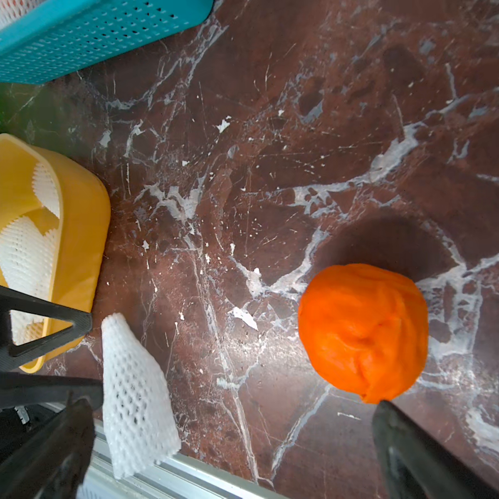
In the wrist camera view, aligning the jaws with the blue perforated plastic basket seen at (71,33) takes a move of 0.130 m left and 0.133 m up.
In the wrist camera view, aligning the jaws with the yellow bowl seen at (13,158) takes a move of 0.254 m left and 0.032 m up.
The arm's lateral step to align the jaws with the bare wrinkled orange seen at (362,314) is 0.068 m right.
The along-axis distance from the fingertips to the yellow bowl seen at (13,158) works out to 0.271 m.
